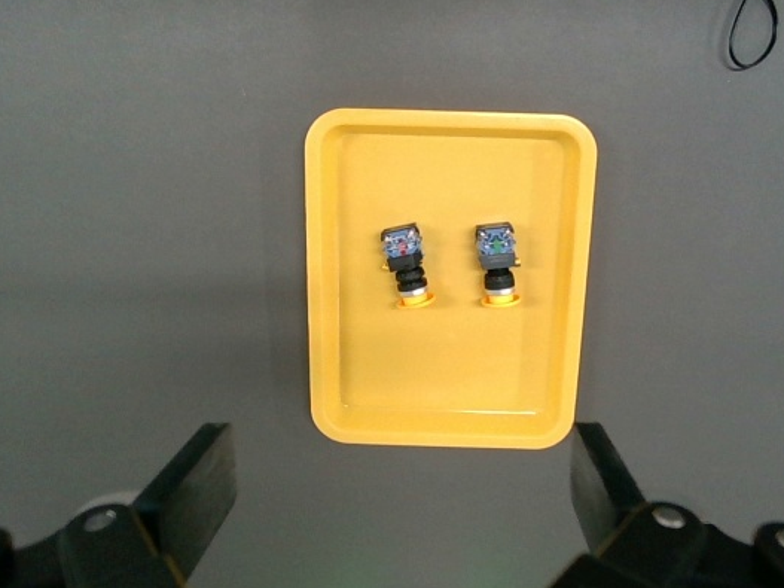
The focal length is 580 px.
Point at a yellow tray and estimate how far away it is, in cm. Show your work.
Location: (450, 372)
Edges: (441, 446), (452, 112)
Size in pixels = sqrt((452 - 441)^2 + (446 - 112)^2) = 334 px
Actual size: about 33.2 cm
Distance from the camera = focal length * actual size / size in pixels = 580 * 33.2 / 334 = 57.7 cm
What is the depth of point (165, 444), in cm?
62.2
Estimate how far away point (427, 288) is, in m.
0.55
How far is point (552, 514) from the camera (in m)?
0.63
